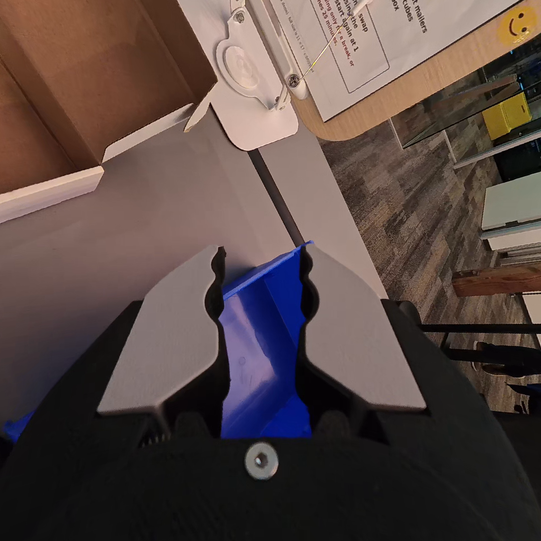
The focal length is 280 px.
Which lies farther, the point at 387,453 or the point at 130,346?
the point at 130,346

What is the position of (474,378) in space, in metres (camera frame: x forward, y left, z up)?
(2.682, -1.905, -1.003)

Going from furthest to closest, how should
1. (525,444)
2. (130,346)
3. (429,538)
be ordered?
(525,444) → (130,346) → (429,538)

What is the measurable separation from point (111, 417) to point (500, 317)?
4.51 metres

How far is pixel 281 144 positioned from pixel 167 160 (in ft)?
0.67

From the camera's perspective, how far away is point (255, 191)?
413 mm

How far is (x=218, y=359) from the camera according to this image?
0.243 feet

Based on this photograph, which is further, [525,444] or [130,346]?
[525,444]

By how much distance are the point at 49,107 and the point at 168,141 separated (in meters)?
0.12

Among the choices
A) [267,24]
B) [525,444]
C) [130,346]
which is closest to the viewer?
[130,346]

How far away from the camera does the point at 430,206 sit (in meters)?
2.67

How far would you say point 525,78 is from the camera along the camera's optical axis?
12.649 ft

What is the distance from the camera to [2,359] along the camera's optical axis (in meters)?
0.22

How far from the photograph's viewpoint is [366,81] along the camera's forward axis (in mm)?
273

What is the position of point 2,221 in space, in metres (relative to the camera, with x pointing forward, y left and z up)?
(0.229, 0.223, 0.041)

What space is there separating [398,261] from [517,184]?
9.810 ft

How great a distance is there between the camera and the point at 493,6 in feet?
0.73

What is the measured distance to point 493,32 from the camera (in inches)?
9.13

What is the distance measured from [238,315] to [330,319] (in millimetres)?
291

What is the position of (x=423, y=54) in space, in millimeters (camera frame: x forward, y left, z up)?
(252, -138, 195)

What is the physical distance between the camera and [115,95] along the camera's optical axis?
0.23 m

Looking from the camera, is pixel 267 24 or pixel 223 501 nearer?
pixel 223 501
